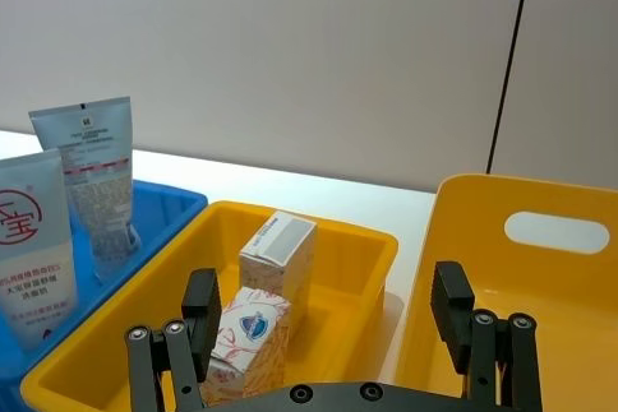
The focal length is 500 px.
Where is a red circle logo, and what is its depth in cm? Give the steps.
Position in the image: (8, 217)
Endpoints: (8, 190), (8, 244)
Size in the image = 244 - 190 = 54 px
Actual size ≈ 3.4 cm
Depth = focal length · actual size / size in the image = 500 · 3.4 / 54 = 31.5 cm
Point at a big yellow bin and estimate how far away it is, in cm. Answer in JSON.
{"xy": [610, 341], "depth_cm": 41.3}
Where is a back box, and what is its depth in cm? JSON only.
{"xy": [276, 253], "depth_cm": 32.8}
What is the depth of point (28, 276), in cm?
32.7
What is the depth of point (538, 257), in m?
0.438
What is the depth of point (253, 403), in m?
0.120
